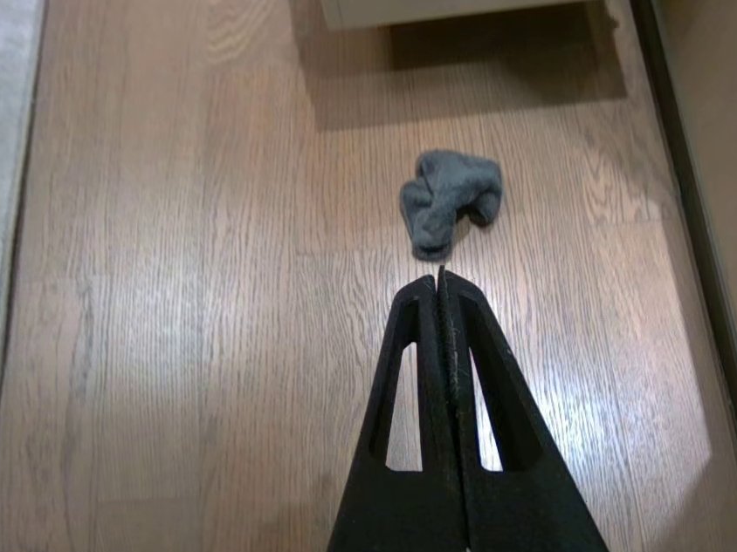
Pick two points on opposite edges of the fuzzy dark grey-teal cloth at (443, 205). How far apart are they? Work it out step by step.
Real size ≈ 12.8 cm
Opposite edges: (400, 205), (499, 205)
Size in the image = 499 - 400 = 99 px
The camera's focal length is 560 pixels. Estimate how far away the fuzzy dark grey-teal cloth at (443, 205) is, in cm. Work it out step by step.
Depth = focal length * real size / size in the image = 560 * 12.8 / 99 = 72.4 cm
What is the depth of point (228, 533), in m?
0.65
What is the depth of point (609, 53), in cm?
80.6
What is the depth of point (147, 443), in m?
0.69
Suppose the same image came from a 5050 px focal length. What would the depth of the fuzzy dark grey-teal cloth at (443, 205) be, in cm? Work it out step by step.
Depth = focal length * real size / size in the image = 5050 * 12.8 / 99 = 652.9 cm
